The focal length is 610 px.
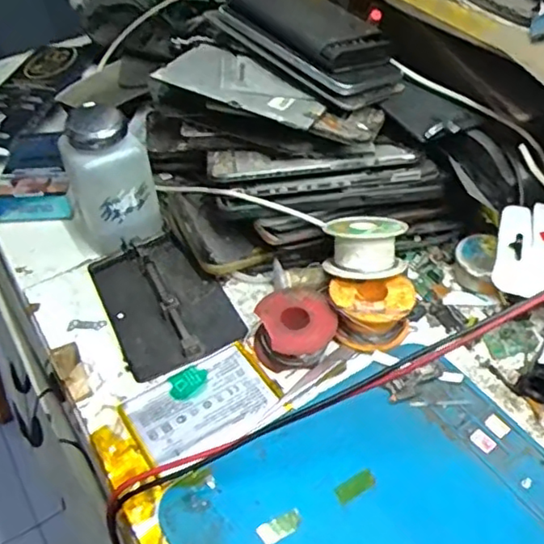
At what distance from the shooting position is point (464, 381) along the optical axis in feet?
1.23

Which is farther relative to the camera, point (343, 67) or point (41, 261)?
point (41, 261)

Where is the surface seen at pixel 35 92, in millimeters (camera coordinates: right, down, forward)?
(-236, -179, 614)

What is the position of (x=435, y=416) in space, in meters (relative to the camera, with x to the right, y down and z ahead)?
(0.096, 0.085, 0.361)

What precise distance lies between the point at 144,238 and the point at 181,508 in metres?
0.21

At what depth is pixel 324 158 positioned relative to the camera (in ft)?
1.44

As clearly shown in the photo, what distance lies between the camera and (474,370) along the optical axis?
0.39m

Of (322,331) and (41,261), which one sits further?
(41,261)

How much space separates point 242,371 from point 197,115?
0.676 ft

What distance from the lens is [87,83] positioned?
57.8 cm

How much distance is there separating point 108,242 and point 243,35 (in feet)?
0.62

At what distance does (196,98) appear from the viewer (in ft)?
1.48

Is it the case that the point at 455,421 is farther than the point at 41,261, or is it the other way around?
the point at 41,261

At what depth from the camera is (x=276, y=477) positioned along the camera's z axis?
338 millimetres

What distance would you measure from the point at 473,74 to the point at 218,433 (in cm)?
29.9

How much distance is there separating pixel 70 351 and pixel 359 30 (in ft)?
0.99

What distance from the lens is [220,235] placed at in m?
0.46

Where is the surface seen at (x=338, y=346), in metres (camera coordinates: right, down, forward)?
(0.043, 0.048, 0.399)

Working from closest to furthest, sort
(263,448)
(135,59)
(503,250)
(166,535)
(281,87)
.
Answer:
1. (166,535)
2. (263,448)
3. (503,250)
4. (281,87)
5. (135,59)

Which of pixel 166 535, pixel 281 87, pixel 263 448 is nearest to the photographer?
pixel 166 535

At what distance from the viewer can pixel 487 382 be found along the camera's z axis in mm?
380

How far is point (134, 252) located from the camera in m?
0.46

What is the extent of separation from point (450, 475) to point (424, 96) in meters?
0.27
